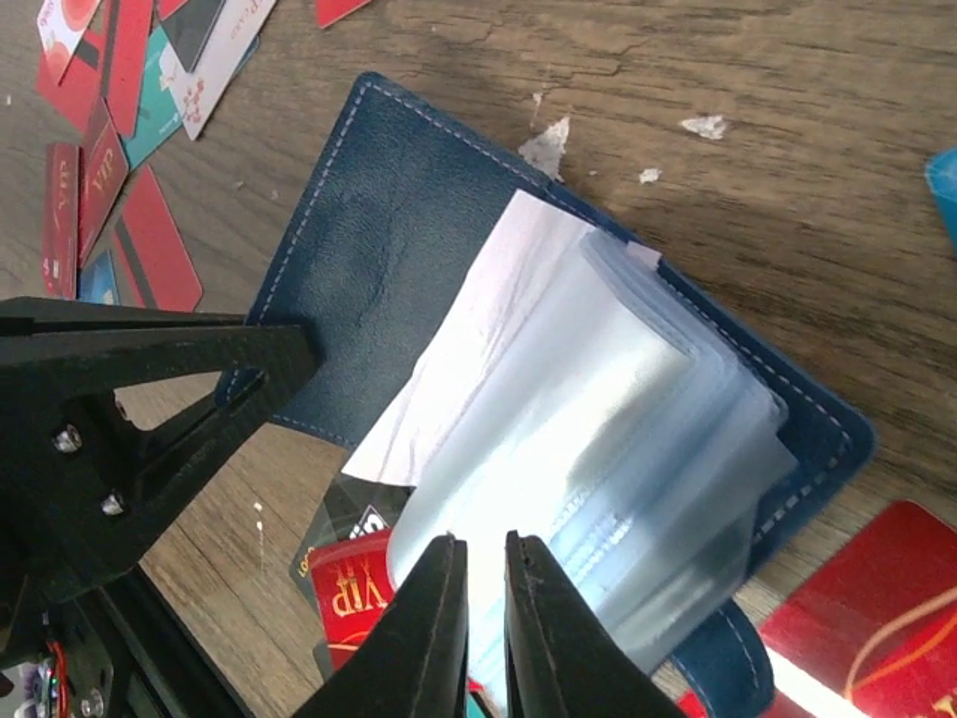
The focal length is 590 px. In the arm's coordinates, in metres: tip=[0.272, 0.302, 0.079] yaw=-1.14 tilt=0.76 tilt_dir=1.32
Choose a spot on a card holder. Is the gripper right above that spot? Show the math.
Card holder: at (407, 193)
Spot straight below the gripper: (556, 535)
Error right in the picture ~ -0.052 m
Error up in the picture ~ 0.079 m
Picture right, in the arm's axes = (cos(yaw), sin(yaw)) = (cos(-1.14), sin(-1.14)) = (0.418, -0.909)
Picture up, in the arm's axes = (-sin(yaw), cos(yaw)) = (0.909, 0.418)
Move = error right * picture right + error up * picture up = -0.052 * (0.418, -0.909) + 0.079 * (0.909, 0.418) = (0.050, 0.080) m
New position = tip + move = (0.272, 0.302) + (0.050, 0.080) = (0.322, 0.382) m
Length of the move = sqrt(0.050**2 + 0.080**2) = 0.094 m
Lined up (within 0.02 m)? 0.094 >= 0.02, so no
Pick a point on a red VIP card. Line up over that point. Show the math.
Red VIP card: at (154, 261)
Spot straight below the gripper: (556, 535)
Error right in the picture ~ -0.247 m
Error up in the picture ~ 0.085 m
Picture right, in the arm's axes = (cos(yaw), sin(yaw)) = (cos(-1.14), sin(-1.14)) = (0.418, -0.909)
Picture up, in the arm's axes = (-sin(yaw), cos(yaw)) = (0.909, 0.418)
Move = error right * picture right + error up * picture up = -0.247 * (0.418, -0.909) + 0.085 * (0.909, 0.418) = (-0.026, 0.260) m
New position = tip + move = (0.272, 0.302) + (-0.026, 0.260) = (0.246, 0.562) m
Length of the move = sqrt((-0.026)**2 + 0.260**2) = 0.261 m
Lined up to begin with (within 0.02 m)? 0.261 >= 0.02, so no
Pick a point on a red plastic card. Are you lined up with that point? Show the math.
Red plastic card: at (862, 642)
Spot straight below the gripper: (556, 535)
Error right in the picture ~ 0.048 m
Error up in the picture ~ -0.024 m
Picture right, in the arm's axes = (cos(yaw), sin(yaw)) = (cos(-1.14), sin(-1.14)) = (0.418, -0.909)
Picture up, in the arm's axes = (-sin(yaw), cos(yaw)) = (0.909, 0.418)
Move = error right * picture right + error up * picture up = 0.048 * (0.418, -0.909) + (-0.024) * (0.909, 0.418) = (-0.002, -0.054) m
New position = tip + move = (0.272, 0.302) + (-0.002, -0.054) = (0.270, 0.248) m
Length of the move = sqrt((-0.002)**2 + (-0.054)**2) = 0.054 m
Lined up (within 0.02 m)? 0.054 >= 0.02, so no
